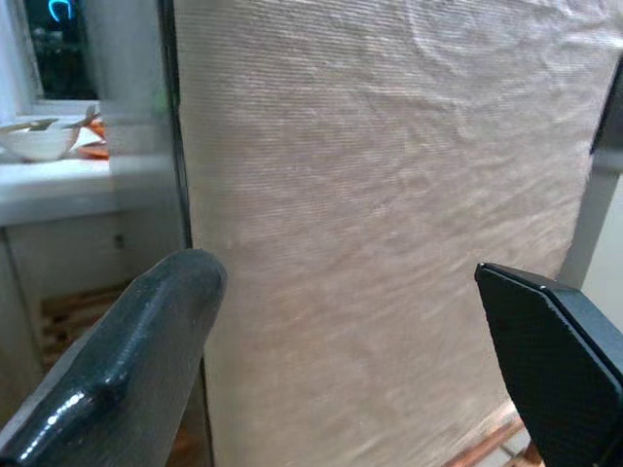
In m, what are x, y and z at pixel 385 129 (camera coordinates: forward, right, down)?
(0.190, 0.034, -0.049)

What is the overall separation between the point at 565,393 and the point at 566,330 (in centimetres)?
1.1

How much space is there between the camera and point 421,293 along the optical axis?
0.252 meters

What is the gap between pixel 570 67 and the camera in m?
0.256

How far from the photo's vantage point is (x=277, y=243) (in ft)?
0.595

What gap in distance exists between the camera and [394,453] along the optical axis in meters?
0.301

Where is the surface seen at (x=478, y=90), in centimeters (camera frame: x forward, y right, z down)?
(21.5, 9.0, -7.7)

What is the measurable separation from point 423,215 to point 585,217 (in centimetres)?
22.0

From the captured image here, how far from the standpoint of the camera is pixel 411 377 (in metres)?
0.280

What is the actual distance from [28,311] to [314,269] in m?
0.583

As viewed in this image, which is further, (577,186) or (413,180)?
(577,186)

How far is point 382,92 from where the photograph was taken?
18.1cm

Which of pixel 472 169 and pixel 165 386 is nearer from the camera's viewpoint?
pixel 165 386

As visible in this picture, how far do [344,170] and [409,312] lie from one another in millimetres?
114

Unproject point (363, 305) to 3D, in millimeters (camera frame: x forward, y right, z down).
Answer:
(226, 28, 42)

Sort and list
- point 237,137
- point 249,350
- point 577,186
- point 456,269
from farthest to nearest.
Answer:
point 577,186
point 456,269
point 249,350
point 237,137

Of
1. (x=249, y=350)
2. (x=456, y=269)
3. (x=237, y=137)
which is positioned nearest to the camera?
(x=237, y=137)

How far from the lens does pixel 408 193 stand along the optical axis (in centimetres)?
21.4

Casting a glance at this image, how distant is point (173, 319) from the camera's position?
7.1 centimetres

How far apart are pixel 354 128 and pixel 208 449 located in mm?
205

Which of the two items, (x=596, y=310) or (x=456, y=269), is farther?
(x=456, y=269)

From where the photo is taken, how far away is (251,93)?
15.3 centimetres

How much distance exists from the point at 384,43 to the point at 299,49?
1.66 inches
